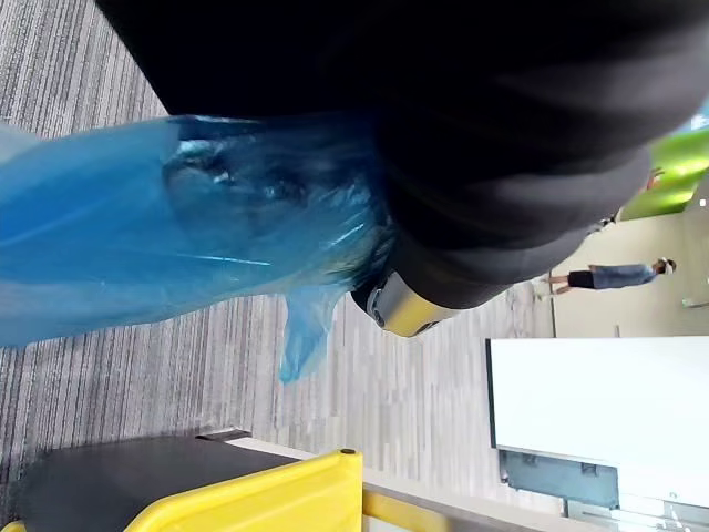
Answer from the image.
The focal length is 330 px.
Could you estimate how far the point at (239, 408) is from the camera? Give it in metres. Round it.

0.86

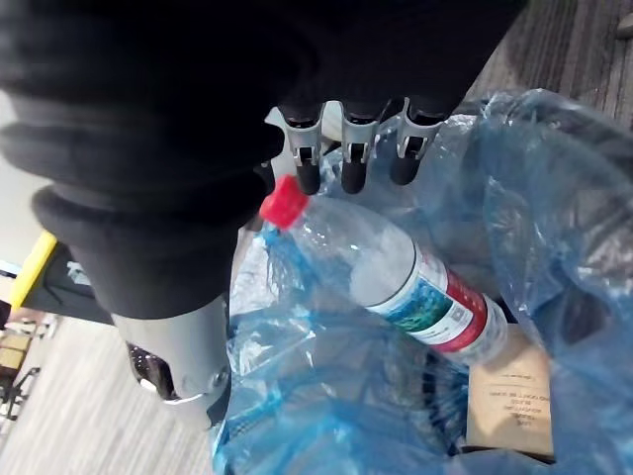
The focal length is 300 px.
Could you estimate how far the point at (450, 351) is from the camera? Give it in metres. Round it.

0.19

